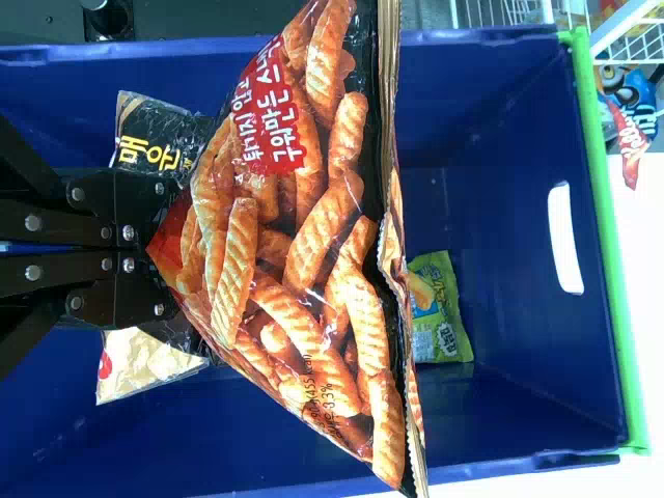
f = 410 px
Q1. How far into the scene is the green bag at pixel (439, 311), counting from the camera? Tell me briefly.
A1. Approximately 11.5 in.

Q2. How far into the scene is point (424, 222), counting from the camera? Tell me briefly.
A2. Approximately 12.2 in.

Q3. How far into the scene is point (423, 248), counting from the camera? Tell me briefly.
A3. Approximately 12.1 in.

